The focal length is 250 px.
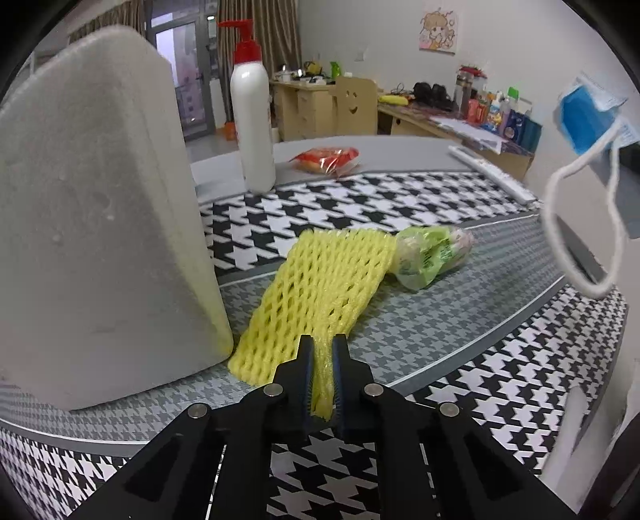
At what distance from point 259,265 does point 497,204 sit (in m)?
0.320

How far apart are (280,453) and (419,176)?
0.342 m

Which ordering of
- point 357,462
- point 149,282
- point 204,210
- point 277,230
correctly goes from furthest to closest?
point 204,210
point 277,230
point 357,462
point 149,282

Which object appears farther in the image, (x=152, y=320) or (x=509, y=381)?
(x=509, y=381)

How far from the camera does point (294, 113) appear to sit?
200.4 centimetres

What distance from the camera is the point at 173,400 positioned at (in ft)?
0.376

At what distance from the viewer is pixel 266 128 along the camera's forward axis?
0.677 ft

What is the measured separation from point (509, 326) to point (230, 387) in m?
0.201

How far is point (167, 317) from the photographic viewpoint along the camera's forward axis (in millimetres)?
85

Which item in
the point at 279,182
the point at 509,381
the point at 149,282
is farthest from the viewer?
the point at 279,182

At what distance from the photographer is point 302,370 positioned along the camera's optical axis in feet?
0.303

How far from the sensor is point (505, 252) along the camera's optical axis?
20.4cm

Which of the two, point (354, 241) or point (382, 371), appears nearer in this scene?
point (382, 371)

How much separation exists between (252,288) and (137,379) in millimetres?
101

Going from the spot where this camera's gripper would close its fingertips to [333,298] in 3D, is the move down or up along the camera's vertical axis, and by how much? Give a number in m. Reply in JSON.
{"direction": "up", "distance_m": 0.024}

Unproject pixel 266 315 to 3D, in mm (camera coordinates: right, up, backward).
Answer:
(-33, -21, -142)

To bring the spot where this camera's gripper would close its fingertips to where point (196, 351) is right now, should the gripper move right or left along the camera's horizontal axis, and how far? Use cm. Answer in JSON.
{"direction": "left", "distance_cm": 6.4}

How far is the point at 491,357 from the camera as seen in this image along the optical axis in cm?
13.3

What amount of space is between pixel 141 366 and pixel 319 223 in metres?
0.182

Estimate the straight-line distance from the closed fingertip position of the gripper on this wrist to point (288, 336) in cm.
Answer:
1.9

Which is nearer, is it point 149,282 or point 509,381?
point 149,282

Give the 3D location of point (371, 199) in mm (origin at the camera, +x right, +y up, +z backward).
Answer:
(52, 85, -252)

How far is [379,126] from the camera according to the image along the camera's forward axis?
910 mm

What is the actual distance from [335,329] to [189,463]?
0.321 feet

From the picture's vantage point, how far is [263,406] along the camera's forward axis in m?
0.069

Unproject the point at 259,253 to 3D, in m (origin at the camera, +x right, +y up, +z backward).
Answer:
(-0.051, 0.020, -0.195)

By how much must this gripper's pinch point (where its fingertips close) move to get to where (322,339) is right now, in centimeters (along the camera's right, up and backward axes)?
(0.0, 0.3, 0.3)
